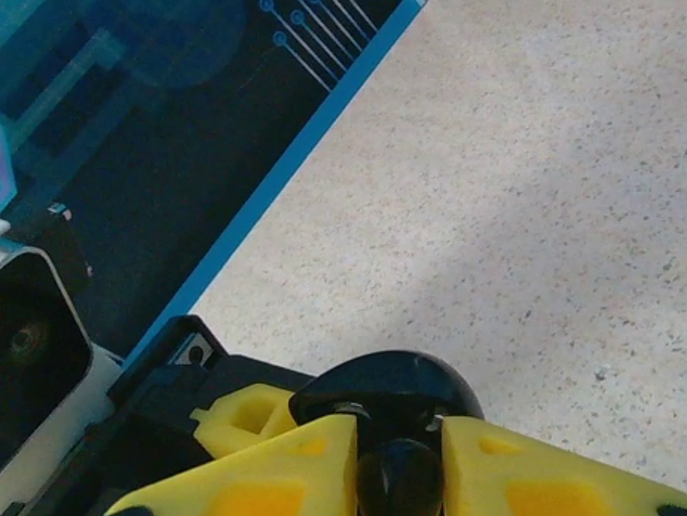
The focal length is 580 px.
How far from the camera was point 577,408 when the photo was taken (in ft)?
1.000

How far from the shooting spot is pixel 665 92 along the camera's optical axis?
381 mm

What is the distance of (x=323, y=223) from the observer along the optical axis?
23.06 inches

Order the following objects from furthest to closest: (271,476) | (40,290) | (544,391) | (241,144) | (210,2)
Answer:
(241,144) > (210,2) > (544,391) > (40,290) > (271,476)

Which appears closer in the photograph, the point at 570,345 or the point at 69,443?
the point at 69,443

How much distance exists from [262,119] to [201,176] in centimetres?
10.6

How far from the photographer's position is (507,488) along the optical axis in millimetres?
68

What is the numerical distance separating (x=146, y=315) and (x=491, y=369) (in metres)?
0.505

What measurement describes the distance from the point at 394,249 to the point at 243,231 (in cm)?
29.4

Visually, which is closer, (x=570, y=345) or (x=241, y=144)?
(x=570, y=345)

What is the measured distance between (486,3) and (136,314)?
549 millimetres

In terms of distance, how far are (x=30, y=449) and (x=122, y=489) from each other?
0.97 inches

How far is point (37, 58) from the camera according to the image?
24.12 inches

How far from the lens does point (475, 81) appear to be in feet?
1.796

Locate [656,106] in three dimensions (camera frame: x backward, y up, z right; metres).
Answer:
(-0.380, 0.105, 0.216)

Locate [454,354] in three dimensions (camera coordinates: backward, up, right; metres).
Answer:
(-0.382, -0.063, 0.073)

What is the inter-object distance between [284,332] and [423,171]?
189 mm

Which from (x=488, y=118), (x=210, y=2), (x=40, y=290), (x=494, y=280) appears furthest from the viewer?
(x=210, y=2)

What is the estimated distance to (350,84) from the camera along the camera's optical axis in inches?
30.47

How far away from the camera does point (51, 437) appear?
15.9 centimetres

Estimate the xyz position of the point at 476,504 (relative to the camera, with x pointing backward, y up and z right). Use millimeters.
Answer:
(-64, -27, 15)

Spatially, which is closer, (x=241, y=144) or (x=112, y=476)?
(x=112, y=476)

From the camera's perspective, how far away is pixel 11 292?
12.2cm
